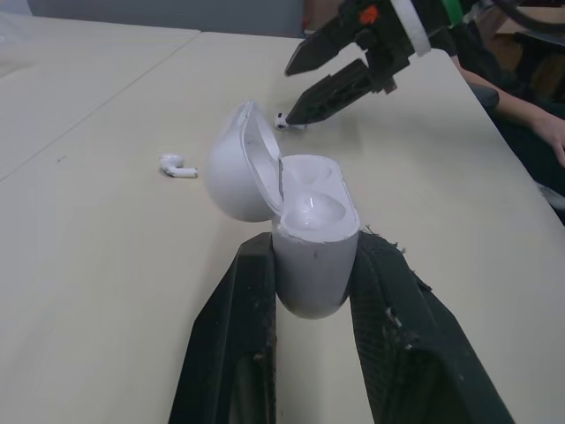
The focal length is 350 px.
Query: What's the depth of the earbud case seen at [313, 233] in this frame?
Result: 7.5 cm
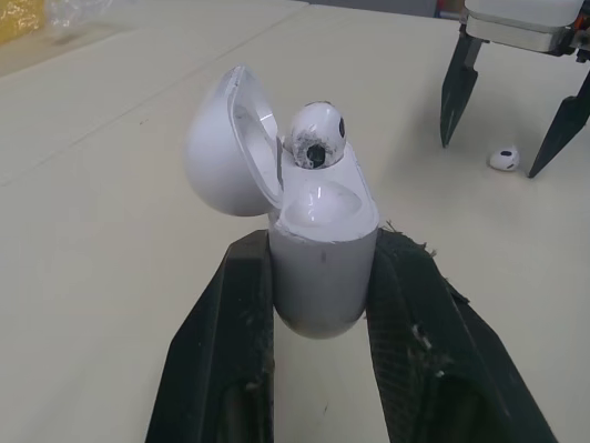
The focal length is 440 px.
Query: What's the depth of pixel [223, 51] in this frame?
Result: 46.5 cm
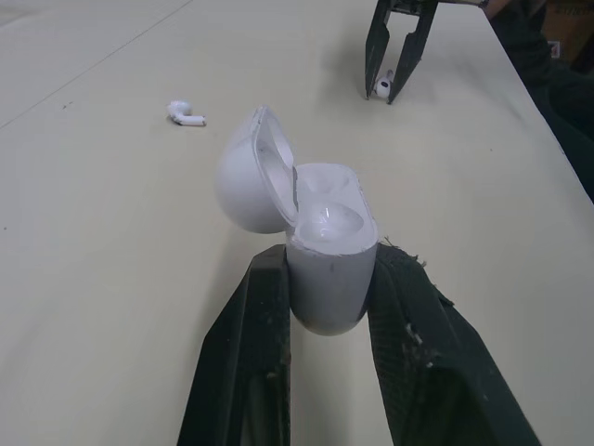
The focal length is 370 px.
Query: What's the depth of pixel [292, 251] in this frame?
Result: 7.8 cm
